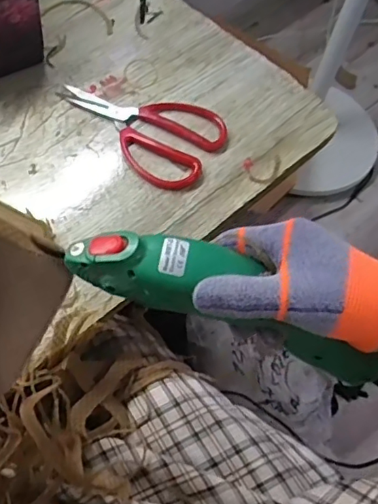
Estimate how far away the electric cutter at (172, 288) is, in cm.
33.9
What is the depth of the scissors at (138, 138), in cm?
58.7
